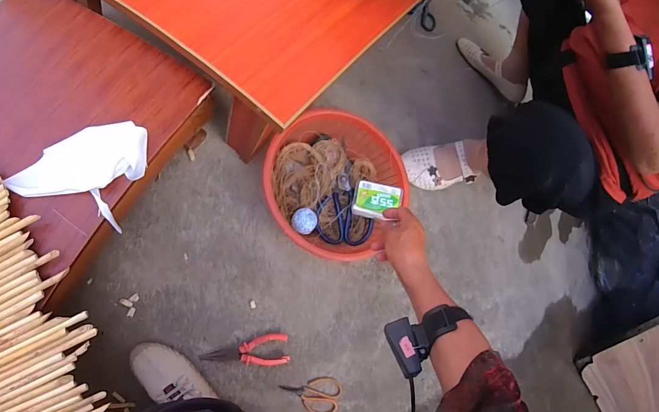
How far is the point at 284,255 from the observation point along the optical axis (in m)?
0.692

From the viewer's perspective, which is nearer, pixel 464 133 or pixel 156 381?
pixel 156 381

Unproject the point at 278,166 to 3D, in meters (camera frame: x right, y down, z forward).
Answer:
(-0.089, -0.069, 0.662)

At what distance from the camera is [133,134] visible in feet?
1.350

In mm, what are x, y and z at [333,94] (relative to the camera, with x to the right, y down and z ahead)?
(16, -242, 801)

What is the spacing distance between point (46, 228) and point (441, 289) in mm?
509

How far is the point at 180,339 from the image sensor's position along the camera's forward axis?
58.5cm

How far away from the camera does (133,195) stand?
1.533 ft

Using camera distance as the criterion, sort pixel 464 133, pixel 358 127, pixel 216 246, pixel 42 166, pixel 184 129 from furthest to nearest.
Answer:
pixel 464 133 → pixel 358 127 → pixel 216 246 → pixel 184 129 → pixel 42 166

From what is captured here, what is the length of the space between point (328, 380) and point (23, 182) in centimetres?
61.8

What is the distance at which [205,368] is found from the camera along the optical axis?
23.16 inches

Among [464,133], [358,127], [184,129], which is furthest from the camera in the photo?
[464,133]

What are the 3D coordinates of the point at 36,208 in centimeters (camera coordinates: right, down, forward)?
(-36.9, -0.8, 37.8)

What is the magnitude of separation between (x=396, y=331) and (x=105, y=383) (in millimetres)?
489

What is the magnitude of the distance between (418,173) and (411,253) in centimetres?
35.5

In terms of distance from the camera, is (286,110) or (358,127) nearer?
(286,110)

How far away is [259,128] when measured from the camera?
0.587 meters

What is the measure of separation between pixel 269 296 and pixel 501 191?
450mm

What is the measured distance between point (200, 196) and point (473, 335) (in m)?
0.508

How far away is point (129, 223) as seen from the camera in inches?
23.37

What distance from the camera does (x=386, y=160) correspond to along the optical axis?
0.733 metres

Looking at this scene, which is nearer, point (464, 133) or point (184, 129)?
point (184, 129)

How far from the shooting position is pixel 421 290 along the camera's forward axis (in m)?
0.456
